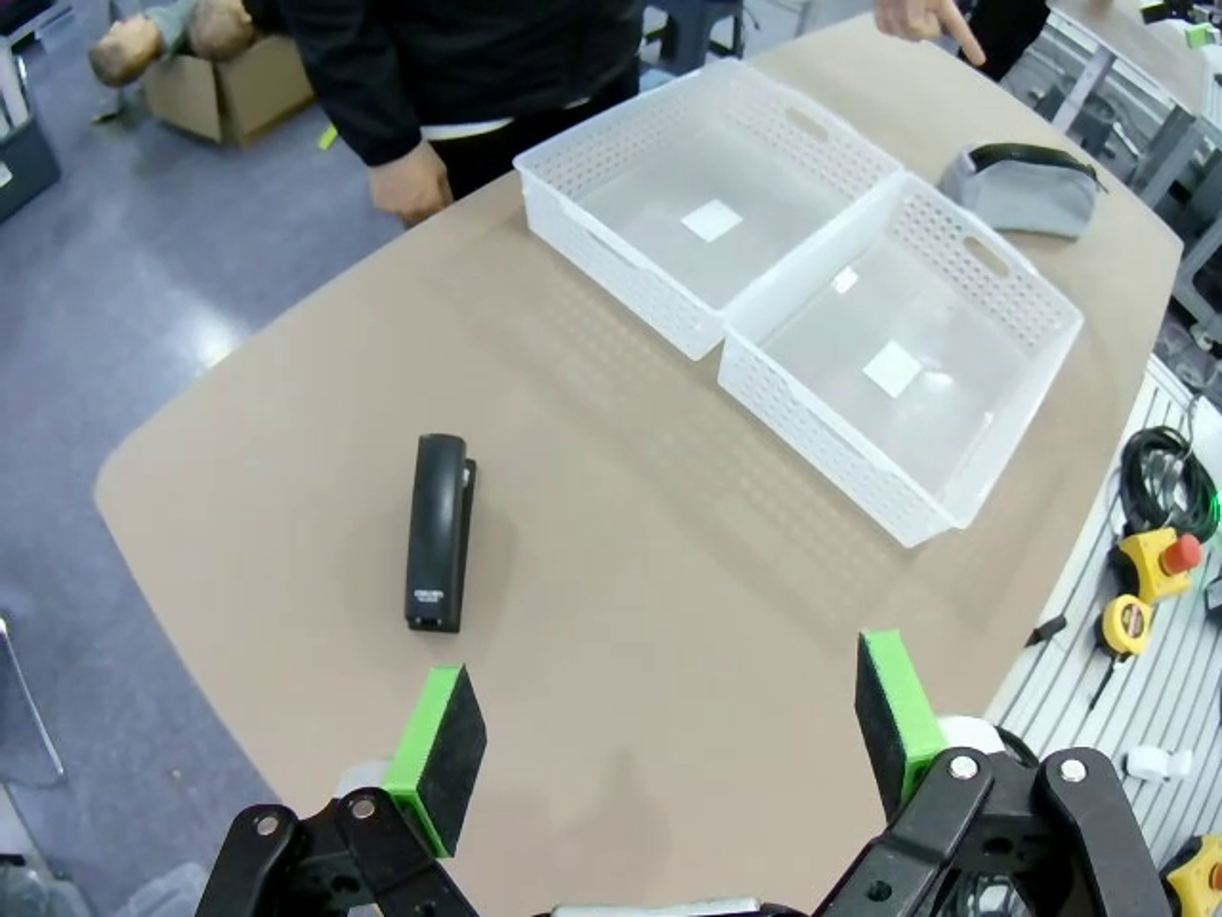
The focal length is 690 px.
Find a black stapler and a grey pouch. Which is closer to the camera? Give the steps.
Black stapler: pixel (443, 495), depth ≈ 40.3 cm
Grey pouch: pixel (1020, 186), depth ≈ 61.5 cm
Comparison: 40.3 < 61.5
Closer: black stapler
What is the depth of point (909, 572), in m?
0.470
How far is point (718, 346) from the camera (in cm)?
53.7
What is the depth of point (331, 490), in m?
0.453
